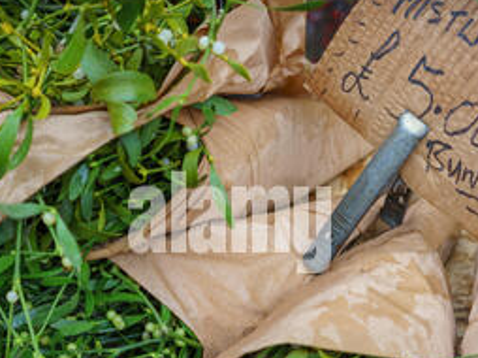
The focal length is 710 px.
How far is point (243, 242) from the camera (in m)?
0.530
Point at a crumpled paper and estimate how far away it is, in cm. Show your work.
Position in the image: (305, 308)
Edges: (196, 334), (441, 270)
Apparent span = sqrt((441 - 196)^2 + (334 - 270)^2) = 253 px
Actual span: about 18.1 cm
Distance from the camera = focal length * actual span / apparent span = 710 * 18.1 / 253 = 50.8 cm
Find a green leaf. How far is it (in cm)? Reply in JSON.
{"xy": [4, 144], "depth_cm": 43.8}
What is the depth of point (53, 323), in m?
0.505
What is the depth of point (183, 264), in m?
0.528
